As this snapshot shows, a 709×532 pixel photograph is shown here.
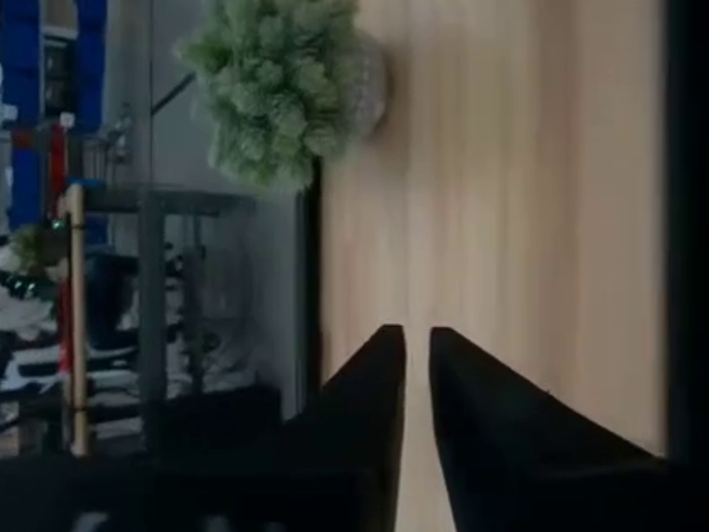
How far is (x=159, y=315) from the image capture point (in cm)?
285.3

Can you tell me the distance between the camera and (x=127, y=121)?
3571 millimetres

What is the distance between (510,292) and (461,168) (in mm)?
85

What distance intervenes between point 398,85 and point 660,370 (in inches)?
10.20

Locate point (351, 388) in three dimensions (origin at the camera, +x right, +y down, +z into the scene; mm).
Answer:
(0, 17, 77)

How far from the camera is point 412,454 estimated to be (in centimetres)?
38.2

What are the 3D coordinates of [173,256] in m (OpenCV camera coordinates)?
(-1.013, -0.053, 3.109)

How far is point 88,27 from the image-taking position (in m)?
3.240

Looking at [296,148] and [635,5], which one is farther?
[296,148]

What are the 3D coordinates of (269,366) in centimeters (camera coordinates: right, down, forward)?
(-38.3, 45.8, 251.6)

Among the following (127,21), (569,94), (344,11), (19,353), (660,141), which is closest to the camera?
(660,141)

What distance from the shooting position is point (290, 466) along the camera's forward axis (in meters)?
0.056

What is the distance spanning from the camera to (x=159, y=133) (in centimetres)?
342.4

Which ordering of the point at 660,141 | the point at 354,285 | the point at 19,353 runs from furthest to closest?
the point at 19,353, the point at 354,285, the point at 660,141

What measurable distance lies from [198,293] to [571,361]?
3111mm

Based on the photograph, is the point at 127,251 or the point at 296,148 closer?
the point at 296,148

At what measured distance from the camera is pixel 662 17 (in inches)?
9.24

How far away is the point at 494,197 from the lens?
1.041 feet

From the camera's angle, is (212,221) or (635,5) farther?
(212,221)

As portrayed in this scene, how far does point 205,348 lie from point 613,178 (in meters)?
3.024

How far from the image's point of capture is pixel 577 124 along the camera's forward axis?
271 millimetres

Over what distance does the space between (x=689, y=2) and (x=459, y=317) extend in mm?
201

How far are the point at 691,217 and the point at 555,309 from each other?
8.3 centimetres
